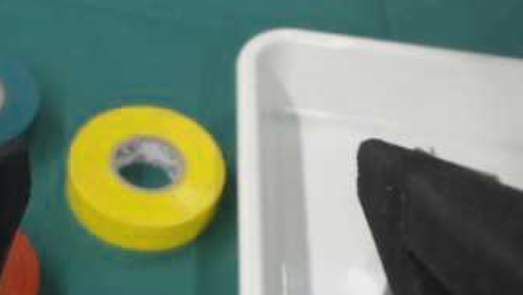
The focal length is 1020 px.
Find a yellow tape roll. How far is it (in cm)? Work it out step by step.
Position in the image: (136, 218)
Endpoints: (68, 178), (224, 178)
Span in pixels = 224 − 68 = 156 px
Actual span ≈ 7.1 cm
Depth = focal length × actual span ÷ span in pixels = 1020 × 7.1 ÷ 156 = 46.4 cm
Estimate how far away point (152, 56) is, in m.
0.54
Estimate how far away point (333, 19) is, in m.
0.59
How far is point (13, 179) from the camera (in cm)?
14.8
